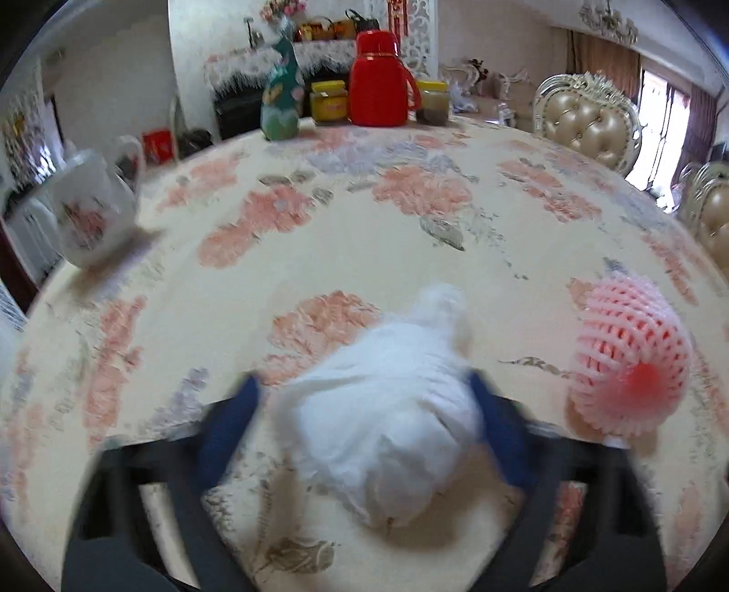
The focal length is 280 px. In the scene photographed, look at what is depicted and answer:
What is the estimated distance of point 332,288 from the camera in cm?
19.6

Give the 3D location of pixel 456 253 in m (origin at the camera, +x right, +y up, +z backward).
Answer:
(0.075, 0.038, -0.219)

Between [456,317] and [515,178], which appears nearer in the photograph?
[456,317]

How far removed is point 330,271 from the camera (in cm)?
20.8

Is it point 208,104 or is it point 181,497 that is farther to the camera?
point 208,104

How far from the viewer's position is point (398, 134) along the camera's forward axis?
482 millimetres

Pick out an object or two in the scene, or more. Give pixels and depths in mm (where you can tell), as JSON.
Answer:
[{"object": "pink foam fruit net", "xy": [628, 359]}, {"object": "flowered table", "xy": [410, 218], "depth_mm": 257}, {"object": "white crumpled bag", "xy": [382, 410]}, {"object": "white teapot", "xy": [91, 214]}]

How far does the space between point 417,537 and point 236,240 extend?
10.57 inches

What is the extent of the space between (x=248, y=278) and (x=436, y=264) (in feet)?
0.480

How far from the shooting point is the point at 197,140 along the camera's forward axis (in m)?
1.603

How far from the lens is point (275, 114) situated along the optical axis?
45.7 centimetres

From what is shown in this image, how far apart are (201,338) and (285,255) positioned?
97mm

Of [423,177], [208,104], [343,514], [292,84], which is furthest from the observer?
[208,104]

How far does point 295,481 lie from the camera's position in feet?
0.357

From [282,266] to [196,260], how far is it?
0.096m

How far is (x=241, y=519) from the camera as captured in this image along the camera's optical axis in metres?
0.092

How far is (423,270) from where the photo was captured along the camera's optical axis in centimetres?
20.6

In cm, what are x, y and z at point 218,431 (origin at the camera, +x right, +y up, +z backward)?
(-4.6, -4.2, -7.3)
